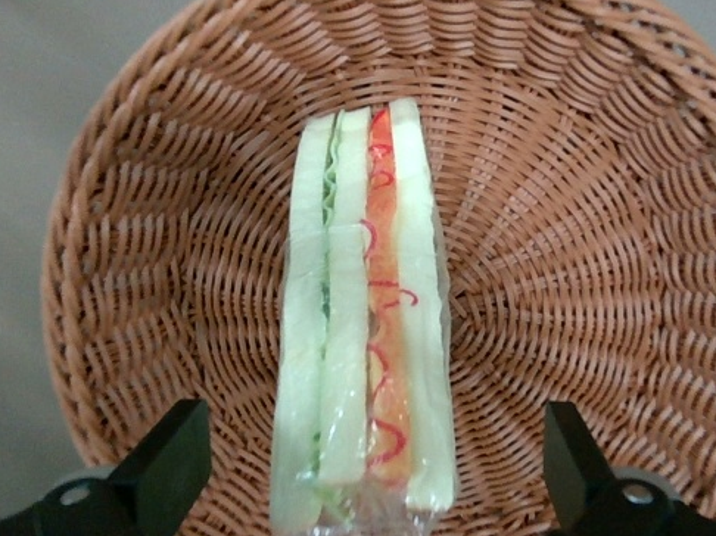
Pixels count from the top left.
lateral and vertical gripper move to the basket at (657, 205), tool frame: Right 11 centimeters, up 5 centimeters.
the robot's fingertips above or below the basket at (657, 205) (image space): Below.
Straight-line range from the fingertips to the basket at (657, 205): 15 centimeters.
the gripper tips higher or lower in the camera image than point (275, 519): Higher.
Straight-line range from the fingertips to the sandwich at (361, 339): 2 centimeters.
